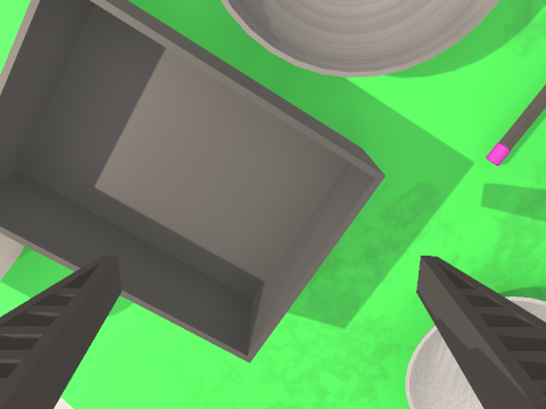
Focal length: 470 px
### which of the bin at (160, 169) and the surface at (328, 41) does the camera see from farther away
The bin at (160, 169).

### What's the depth to the surface at (452, 250)? Answer in inches.
13.4 inches.

### in the picture how much farther away the surface at (40, 283) is than the surface at (125, 101)
Answer in inches.
1.8 inches.

### Tell me the distance from the viewpoint to the surface at (123, 230). Answer in inches.
13.0 inches.

### What depth would a depth sensor at the camera report for the surface at (10, 214)? Answer in inches.
10.8 inches.

### Tell me the distance from the camera to the surface at (6, 100). Answer in inches.
9.7 inches.

### Give me the direct distance from the surface at (10, 214) to the bin at (160, 169). Answer in inches.
3.7 inches.

